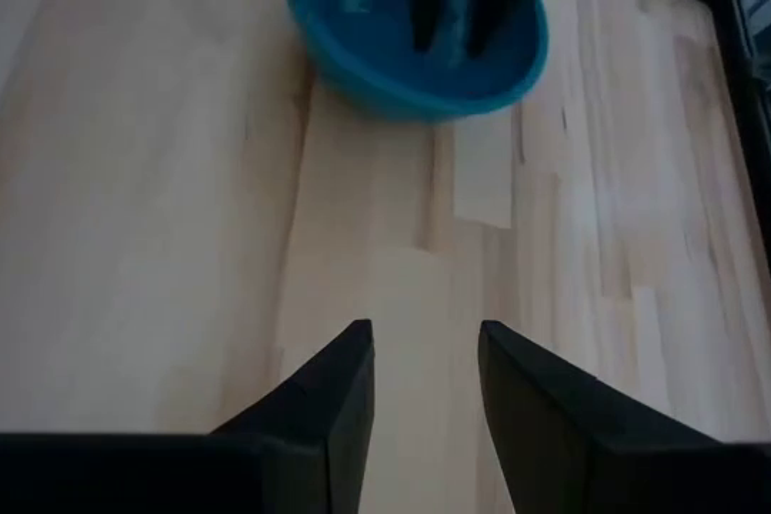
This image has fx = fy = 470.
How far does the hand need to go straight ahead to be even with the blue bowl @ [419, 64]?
20.6 centimeters more.
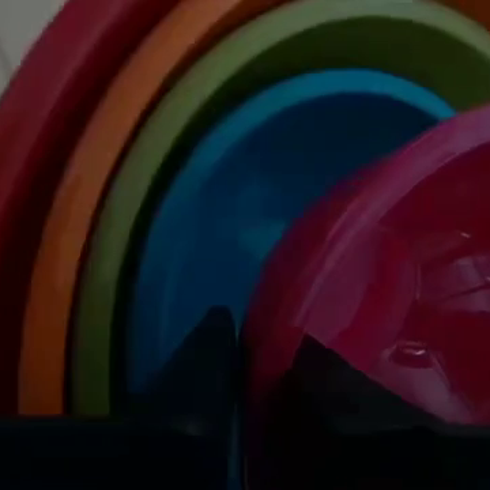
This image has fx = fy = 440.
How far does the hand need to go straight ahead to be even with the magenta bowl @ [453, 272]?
3.0 centimeters more.
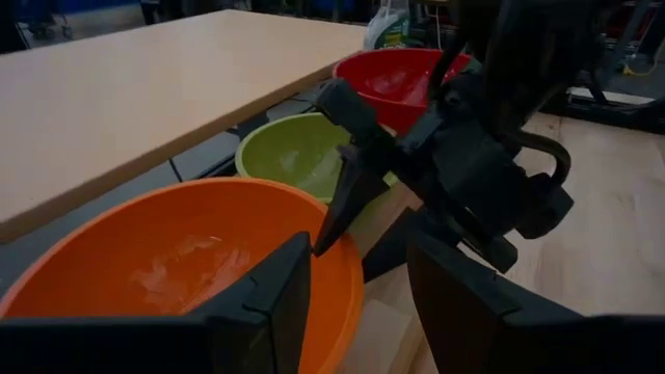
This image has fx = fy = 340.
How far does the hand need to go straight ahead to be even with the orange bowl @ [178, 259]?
15.8 centimeters more.
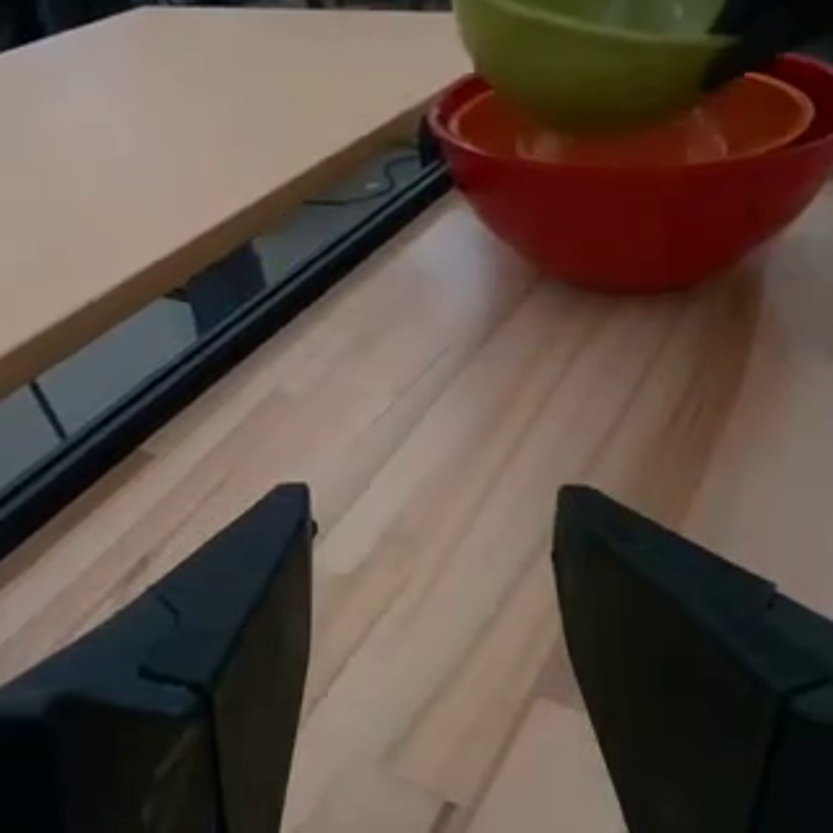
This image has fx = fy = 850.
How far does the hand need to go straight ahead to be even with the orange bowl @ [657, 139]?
38.6 centimeters more.
